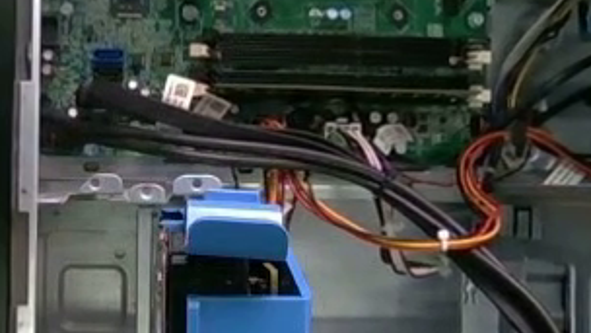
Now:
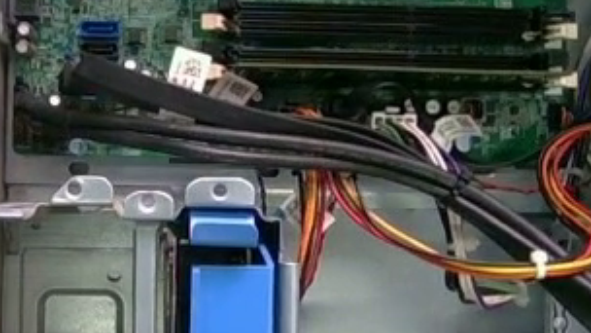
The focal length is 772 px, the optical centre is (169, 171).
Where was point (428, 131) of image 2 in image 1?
[371, 137]
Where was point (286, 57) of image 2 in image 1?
[257, 78]
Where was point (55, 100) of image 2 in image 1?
[73, 112]
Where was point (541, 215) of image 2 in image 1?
[455, 204]
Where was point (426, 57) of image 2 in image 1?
[371, 78]
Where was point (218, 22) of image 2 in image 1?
[203, 50]
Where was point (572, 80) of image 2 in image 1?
[487, 96]
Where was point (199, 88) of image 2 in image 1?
[186, 105]
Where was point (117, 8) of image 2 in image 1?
[122, 38]
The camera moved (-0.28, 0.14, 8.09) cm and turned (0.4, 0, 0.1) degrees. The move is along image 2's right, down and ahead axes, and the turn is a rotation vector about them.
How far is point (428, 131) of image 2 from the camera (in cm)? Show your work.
In image 1: (371, 137)
Lens distortion: small
With the camera's turn undone = (371, 137) rotated by (-0.4, 0, -0.1) degrees = (371, 142)
Shift in x = 371 - 428 = -57 px
Pixels from centre = 371 - 169 = 202 px
Depth = (focal length × move right - pixels from centre × move ahead) / shift = (772 × (-0.28) - 202 × 8.09) / (-57) = (-216.16 - 1634.18) / (-57) = -1850.34 / (-57) = 32.5 cm
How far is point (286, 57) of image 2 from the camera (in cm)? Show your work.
In image 1: (257, 78)
Lens distortion: small
With the camera's turn undone = (257, 78) rotated by (-0.4, 0, -0.1) degrees = (257, 83)
Shift in x = 257 - 286 = -29 px
Pixels from centre = 257 - 169 = 88 px
Depth = (focal length × move right - pixels from centre × move ahead) / shift = (772 × (-0.28) - 88 × 8.09) / (-29) = (-216.16 - 711.92) / (-29) = -928.08 / (-29) = 32.0 cm
